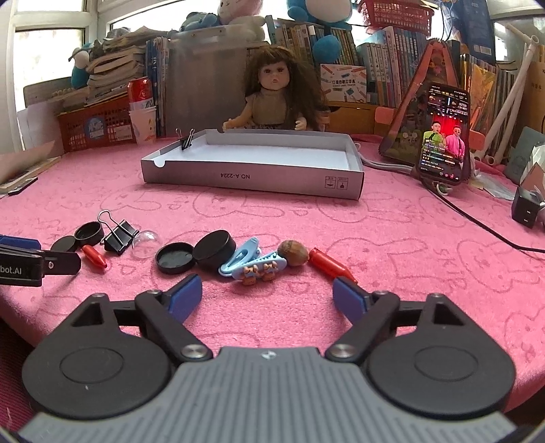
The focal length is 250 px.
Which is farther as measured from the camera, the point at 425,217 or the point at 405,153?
the point at 405,153

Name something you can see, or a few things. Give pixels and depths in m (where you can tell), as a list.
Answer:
- phone (445, 136): 0.310 m
- small binder clip (185, 138): 0.447 m
- black disc (214, 250): 0.180 m
- doll (272, 99): 0.516 m
- acorn (293, 252): 0.182 m
- cable (483, 224)

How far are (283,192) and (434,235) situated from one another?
181 millimetres

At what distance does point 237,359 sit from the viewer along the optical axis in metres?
0.053

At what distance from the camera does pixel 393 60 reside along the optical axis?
506 millimetres

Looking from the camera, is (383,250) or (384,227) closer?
(383,250)

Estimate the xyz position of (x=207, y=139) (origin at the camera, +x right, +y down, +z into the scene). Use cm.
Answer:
(-13.3, -16.7, 52.4)

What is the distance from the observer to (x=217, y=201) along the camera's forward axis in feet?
0.951

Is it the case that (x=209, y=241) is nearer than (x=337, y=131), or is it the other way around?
(x=209, y=241)

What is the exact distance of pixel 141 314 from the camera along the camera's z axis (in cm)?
7.5

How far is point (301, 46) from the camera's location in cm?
56.6

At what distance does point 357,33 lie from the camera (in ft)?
1.862

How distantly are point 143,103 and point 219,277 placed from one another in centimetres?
56.7

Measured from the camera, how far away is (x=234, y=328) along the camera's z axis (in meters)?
0.142

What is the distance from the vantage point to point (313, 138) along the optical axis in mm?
481

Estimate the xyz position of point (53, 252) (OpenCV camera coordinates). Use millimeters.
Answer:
(-177, 29, 151)

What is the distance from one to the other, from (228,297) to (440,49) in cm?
48.6

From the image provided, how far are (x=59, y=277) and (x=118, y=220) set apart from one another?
0.334 ft
